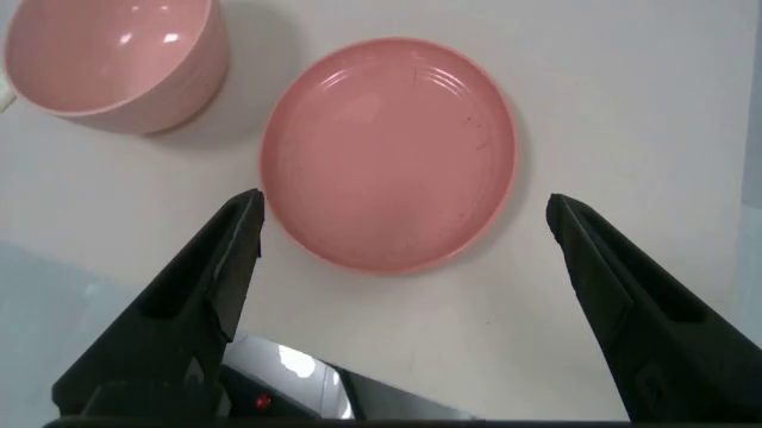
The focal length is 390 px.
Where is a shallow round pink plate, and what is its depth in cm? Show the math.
Pixel: (389, 151)
Opposite edges: (295, 240), (483, 71)
Apparent size = sqrt((483 - 295)**2 + (240 - 71)**2) = 253 px
Real size ~ 18.0 cm
Depth = focal length * real size / apparent size = 390 * 18.0 / 253 = 27.7 cm
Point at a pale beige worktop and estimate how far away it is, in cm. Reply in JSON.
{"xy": [619, 96], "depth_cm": 29.3}
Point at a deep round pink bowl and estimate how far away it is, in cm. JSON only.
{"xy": [117, 60], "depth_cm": 31.9}
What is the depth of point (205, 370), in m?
0.08
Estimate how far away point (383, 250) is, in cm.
26.3
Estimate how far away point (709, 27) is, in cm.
30.5
